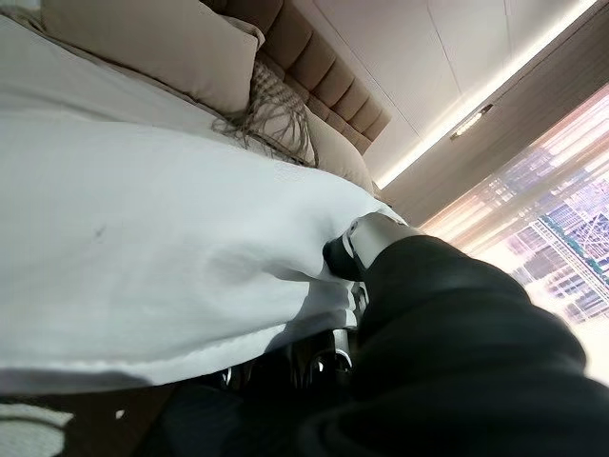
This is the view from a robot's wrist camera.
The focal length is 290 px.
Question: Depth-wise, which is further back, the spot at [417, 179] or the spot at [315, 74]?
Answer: spot at [417, 179]

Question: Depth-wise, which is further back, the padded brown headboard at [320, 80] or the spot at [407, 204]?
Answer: spot at [407, 204]

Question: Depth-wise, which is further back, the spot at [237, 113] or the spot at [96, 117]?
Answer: spot at [237, 113]

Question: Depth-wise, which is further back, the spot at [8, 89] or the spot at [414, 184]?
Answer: spot at [414, 184]

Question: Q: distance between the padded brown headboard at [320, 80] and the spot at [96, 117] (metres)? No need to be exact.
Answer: 1.2

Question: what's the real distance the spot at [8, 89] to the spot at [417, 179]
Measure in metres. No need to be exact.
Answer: 2.9

